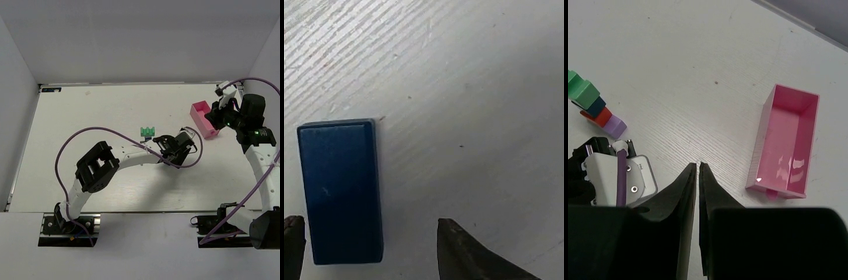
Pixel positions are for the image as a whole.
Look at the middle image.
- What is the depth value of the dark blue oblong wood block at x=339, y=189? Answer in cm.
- ~15.7 cm
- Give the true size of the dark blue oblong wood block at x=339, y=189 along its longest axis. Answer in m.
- ~0.060 m
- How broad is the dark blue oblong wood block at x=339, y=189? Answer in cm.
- ~3.0 cm
